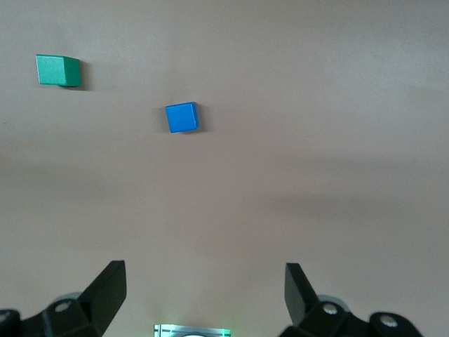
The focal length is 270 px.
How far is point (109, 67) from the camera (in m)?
0.52
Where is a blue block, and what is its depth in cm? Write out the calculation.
Position in the image: (182, 118)
Edge pixels: (166, 120), (197, 115)
Span in pixels = √((197 - 166)² + (120 - 115)²) = 31 px
Physical span ≈ 5.6 cm
Distance = focal length · physical span / span in pixels = 270 · 5.6 / 31 = 48.8 cm
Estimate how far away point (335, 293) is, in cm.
65.4
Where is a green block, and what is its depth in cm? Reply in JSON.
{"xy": [57, 69], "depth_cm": 46.4}
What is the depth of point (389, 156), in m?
0.56
